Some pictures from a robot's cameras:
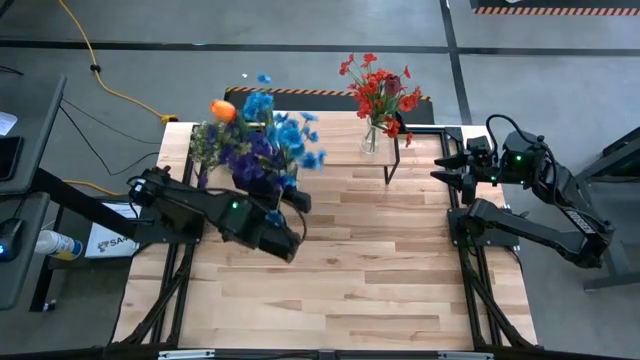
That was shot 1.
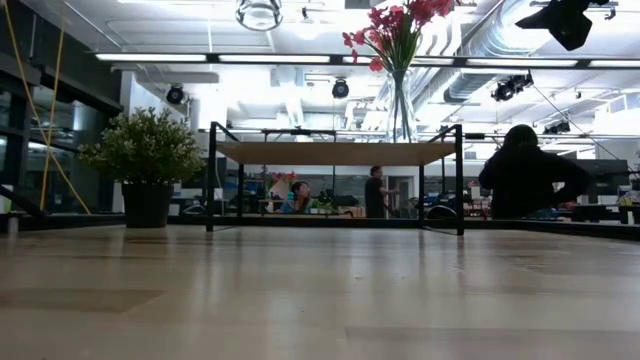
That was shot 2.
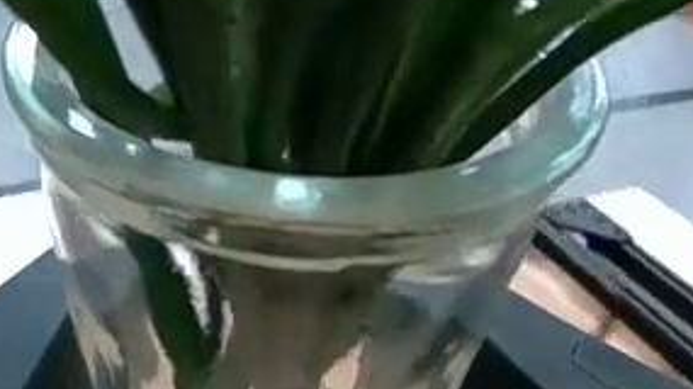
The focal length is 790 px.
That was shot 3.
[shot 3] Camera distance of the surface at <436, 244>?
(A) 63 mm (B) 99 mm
A

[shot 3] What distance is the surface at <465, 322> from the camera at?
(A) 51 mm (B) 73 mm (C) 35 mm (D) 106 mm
B

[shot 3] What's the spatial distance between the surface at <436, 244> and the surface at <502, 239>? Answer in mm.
7 mm.

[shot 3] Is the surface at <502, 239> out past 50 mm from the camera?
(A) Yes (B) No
A

